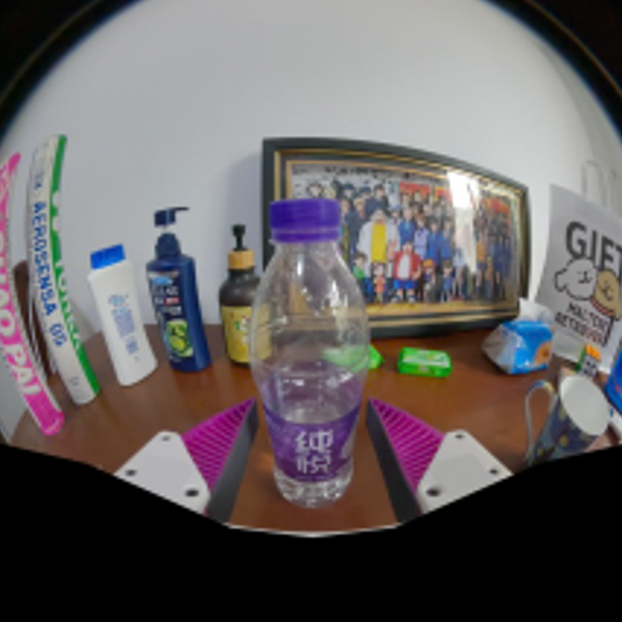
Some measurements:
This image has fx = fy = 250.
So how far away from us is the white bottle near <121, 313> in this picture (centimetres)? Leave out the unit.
28
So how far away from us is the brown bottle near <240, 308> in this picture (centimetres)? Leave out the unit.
33
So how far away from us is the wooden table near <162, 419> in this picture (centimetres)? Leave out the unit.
26
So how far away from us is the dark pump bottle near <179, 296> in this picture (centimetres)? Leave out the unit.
30
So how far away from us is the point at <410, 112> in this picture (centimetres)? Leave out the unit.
37
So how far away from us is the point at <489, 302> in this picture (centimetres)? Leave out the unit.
46
